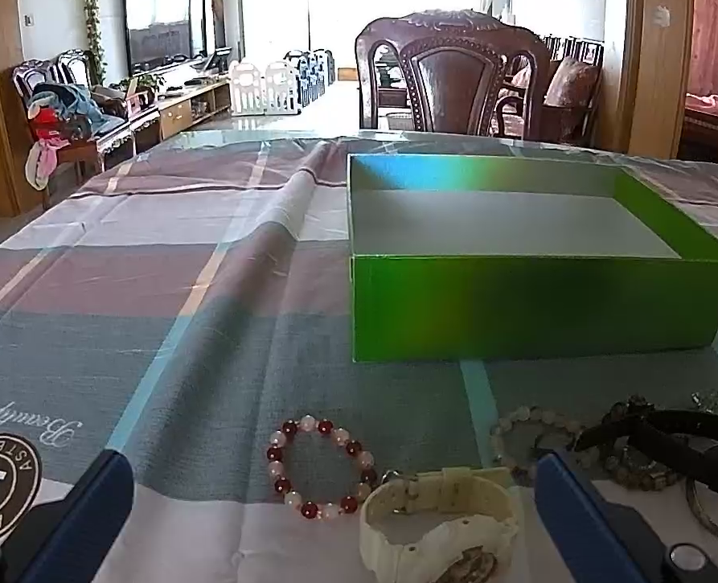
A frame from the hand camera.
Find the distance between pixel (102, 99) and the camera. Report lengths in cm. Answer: 296.0 centimeters
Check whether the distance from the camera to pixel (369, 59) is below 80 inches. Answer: Yes
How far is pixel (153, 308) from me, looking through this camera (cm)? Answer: 35.4 centimeters
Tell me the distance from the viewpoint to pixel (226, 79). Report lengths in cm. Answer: 466.0 centimeters
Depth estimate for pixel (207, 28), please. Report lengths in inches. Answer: 193.1 inches
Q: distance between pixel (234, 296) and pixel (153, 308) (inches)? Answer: 2.8 inches
